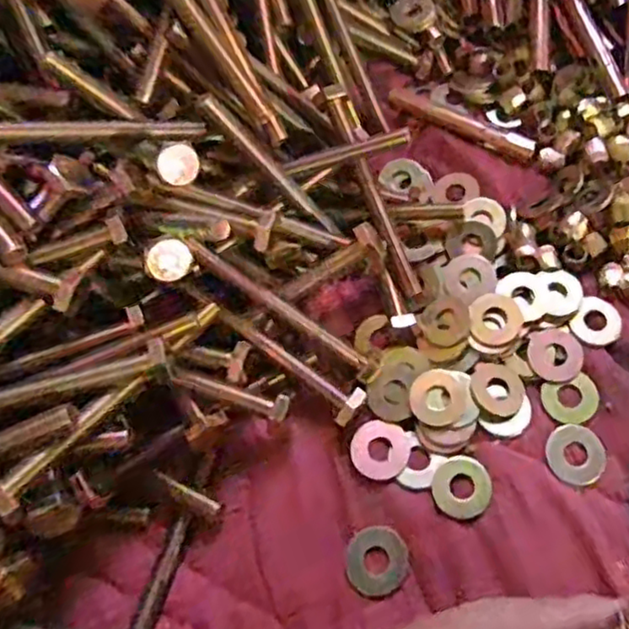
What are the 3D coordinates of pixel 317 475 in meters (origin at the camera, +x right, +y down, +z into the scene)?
(0.003, 0.066, 0.289)

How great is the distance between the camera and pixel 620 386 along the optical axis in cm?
28.4

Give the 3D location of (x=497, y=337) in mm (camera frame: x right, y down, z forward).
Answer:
(83, 10, 296)

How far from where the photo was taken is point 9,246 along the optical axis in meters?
0.266

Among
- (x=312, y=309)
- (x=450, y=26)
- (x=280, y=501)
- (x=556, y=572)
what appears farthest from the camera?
(x=450, y=26)

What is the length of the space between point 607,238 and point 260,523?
0.660ft

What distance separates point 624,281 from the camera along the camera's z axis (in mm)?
298

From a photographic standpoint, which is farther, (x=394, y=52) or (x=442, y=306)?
(x=394, y=52)

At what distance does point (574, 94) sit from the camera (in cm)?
33.5

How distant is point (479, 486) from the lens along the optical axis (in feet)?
0.912

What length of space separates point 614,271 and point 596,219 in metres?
0.027

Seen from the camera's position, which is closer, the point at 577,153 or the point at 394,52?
the point at 577,153

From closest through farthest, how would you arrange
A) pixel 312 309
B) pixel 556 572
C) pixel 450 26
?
1. pixel 556 572
2. pixel 312 309
3. pixel 450 26

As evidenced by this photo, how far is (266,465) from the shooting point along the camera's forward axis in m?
0.295

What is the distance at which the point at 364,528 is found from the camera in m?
0.281

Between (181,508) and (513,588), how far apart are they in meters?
0.136

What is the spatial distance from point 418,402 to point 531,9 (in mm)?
225

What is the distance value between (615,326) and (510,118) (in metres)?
0.128

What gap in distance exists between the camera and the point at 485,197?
1.061 feet

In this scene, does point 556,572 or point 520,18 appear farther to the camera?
point 520,18

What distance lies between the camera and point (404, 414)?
0.293 m

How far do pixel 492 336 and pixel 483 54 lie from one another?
0.168 meters

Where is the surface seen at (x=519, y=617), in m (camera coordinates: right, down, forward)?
(0.058, 0.084, 0.190)
